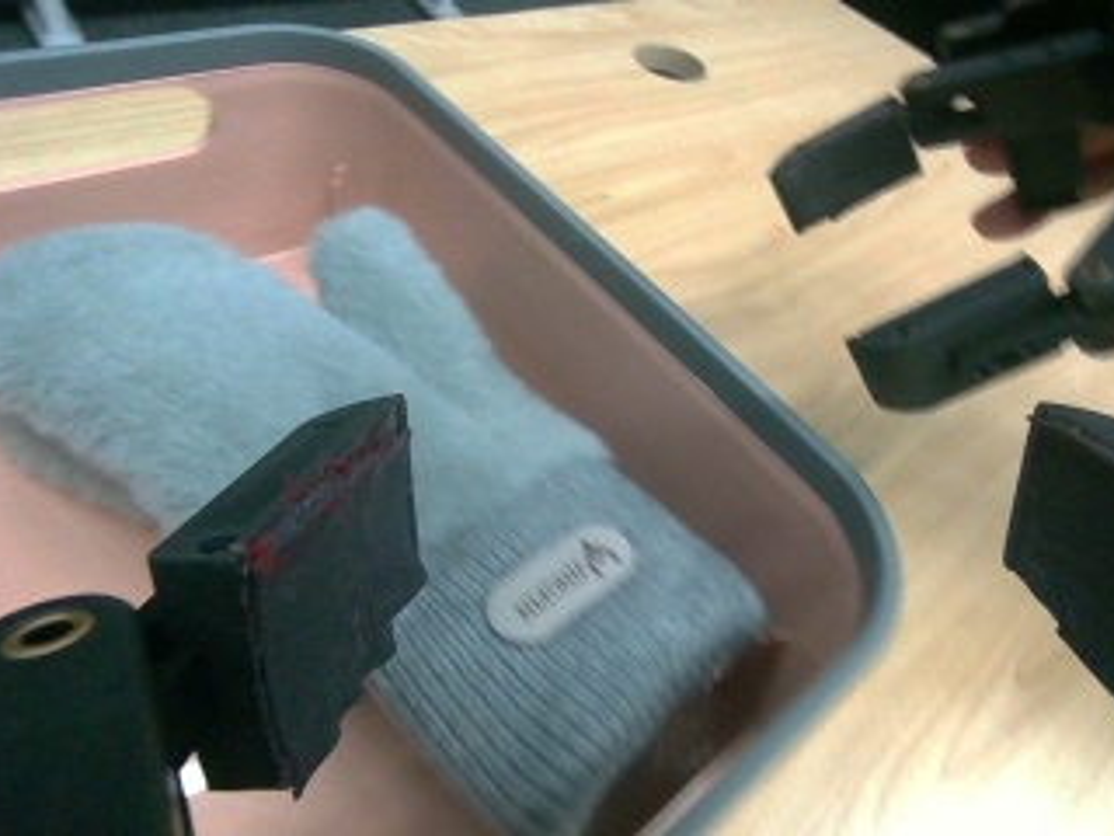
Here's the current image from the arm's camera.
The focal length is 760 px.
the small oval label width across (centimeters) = 1.7
